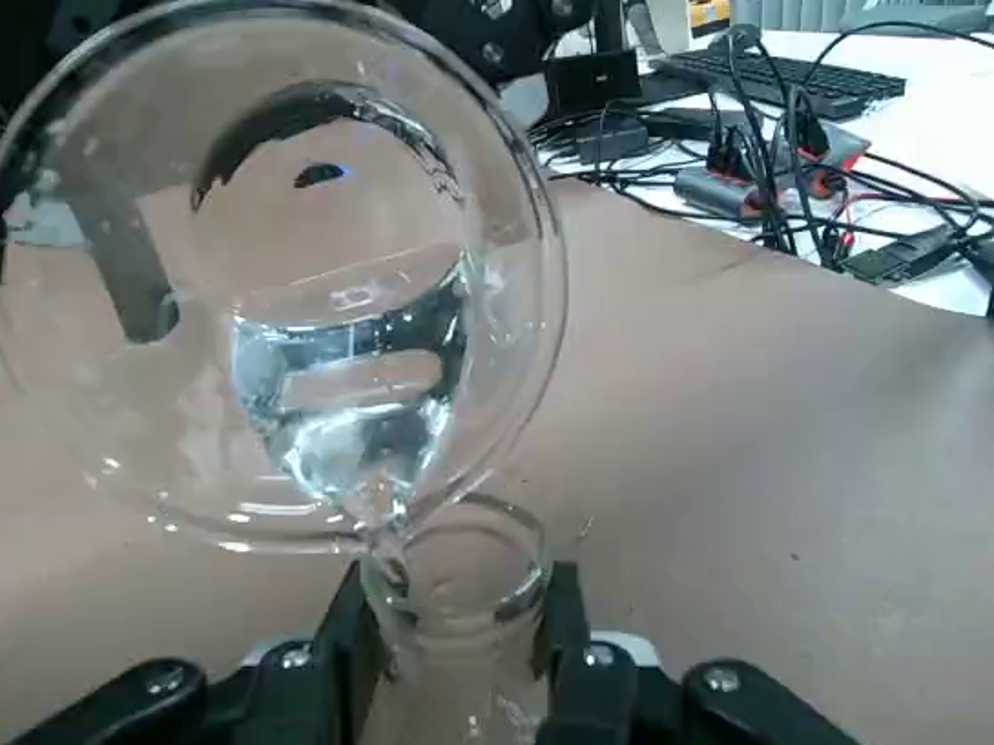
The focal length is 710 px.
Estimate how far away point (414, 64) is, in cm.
17.2
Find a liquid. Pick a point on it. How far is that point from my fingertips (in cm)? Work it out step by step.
Where the fingertips would meet: pixel (467, 599), depth ≈ 15.6 cm
Liquid: pixel (347, 356), depth ≈ 18.9 cm
Ahead = object depth - fingertip depth = 18.9 - 15.6 = 3.3 cm
Right of the fingertips ≈ -3.4 cm
Down from the fingertips ≈ -5.3 cm
Distance = √(ahead² + right² + down²) = √(3.3² + (-3.4)² + (-5.3)²) = 7.1 cm
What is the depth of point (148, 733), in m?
0.094
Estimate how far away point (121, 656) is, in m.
0.332
